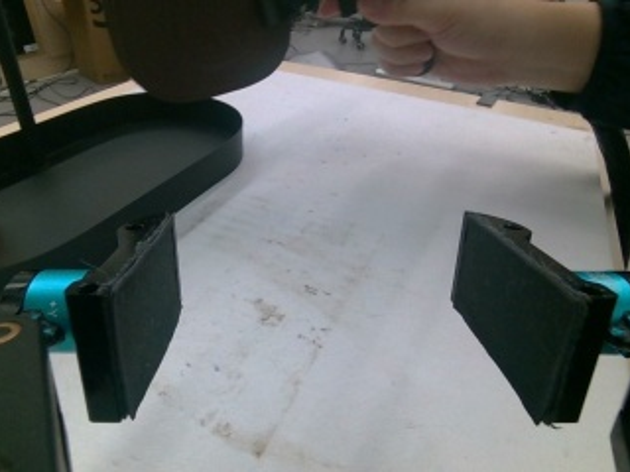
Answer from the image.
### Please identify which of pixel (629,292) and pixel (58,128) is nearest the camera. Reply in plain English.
It looks like pixel (629,292) is nearer.

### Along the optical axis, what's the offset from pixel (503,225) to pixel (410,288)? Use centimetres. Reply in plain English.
It's 16.0 centimetres deeper.

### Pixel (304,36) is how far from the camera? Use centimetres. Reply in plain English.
Close to 337.7 centimetres.

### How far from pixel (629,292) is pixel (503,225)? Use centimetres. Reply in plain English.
Roughly 2.7 centimetres.

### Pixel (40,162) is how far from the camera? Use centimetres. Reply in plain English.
Somewhere near 33.4 centimetres.

